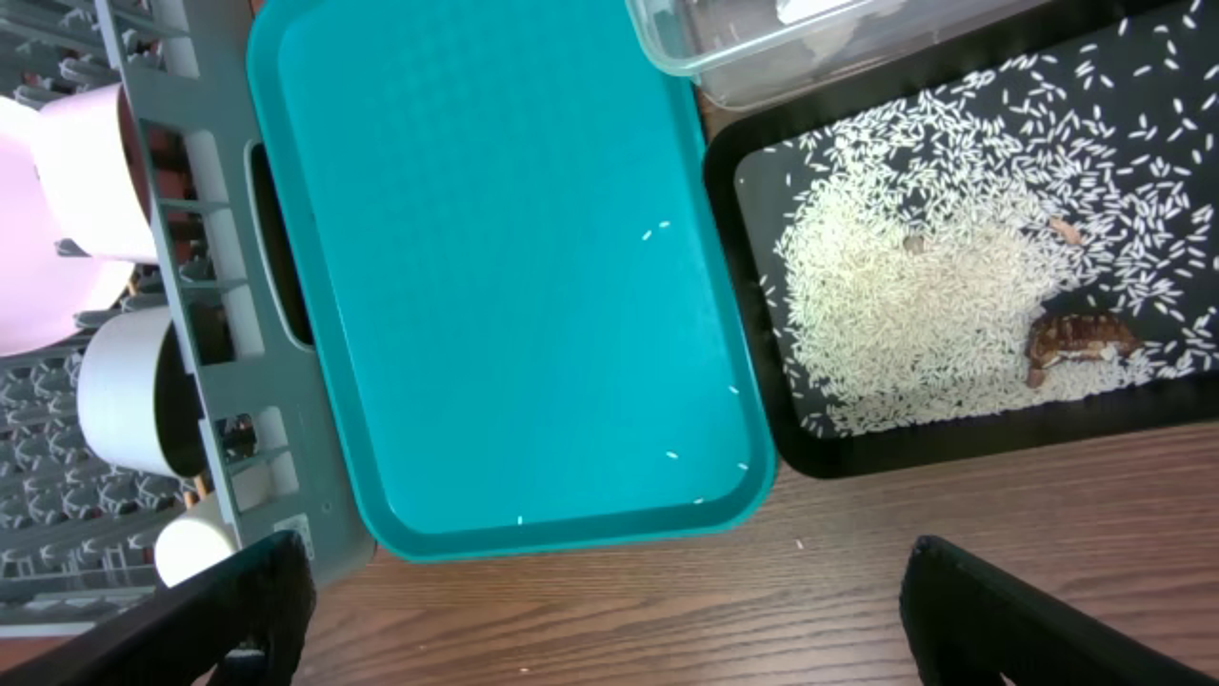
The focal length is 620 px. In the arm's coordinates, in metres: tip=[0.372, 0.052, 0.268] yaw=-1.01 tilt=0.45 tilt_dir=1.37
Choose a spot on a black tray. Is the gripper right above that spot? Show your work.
Black tray: pixel (1166, 403)
Spot straight below the gripper: (761, 348)
Gap right in the picture ≈ 0.180 m
Gap up in the picture ≈ -0.015 m
Picture right, in the arm's axes = (cos(yaw), sin(yaw)) = (cos(-1.01), sin(-1.01)) = (0.532, -0.847)
Picture up, in the arm's axes = (-sin(yaw), cos(yaw)) = (0.847, 0.532)
Move = gap right * picture right + gap up * picture up = 0.180 * (0.532, -0.847) + (-0.015) * (0.847, 0.532) = (0.083, -0.160) m
Goal = tip + move = (0.372, 0.052) + (0.083, -0.160) = (0.455, -0.108) m
Distance to move = sqrt(0.083^2 + (-0.160)^2) = 0.180 m
Lined up (within 0.02 m)? 0.180 >= 0.02, so no
